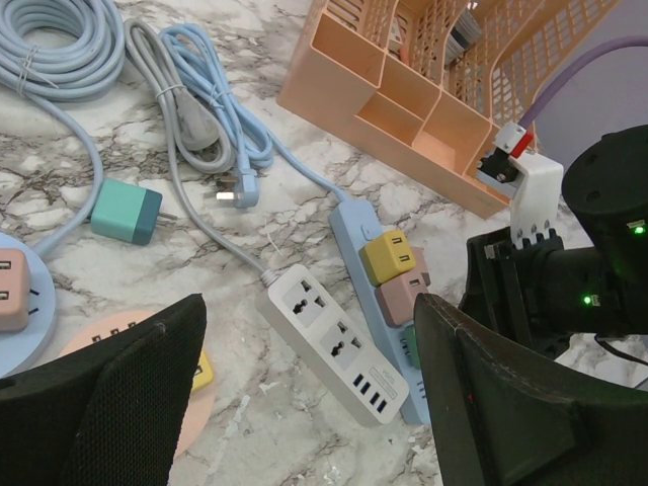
When the white power strip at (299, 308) is moved to the teal plug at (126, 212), does it go right or left in the photo?
Answer:
left
To reach the white power strip, which vertical direction in the picture must the teal plug travel?
Answer:
down
Does 8 cm of forward motion undershoot the white power strip, in terms of where the gripper's fingertips end up?
Answer:
yes
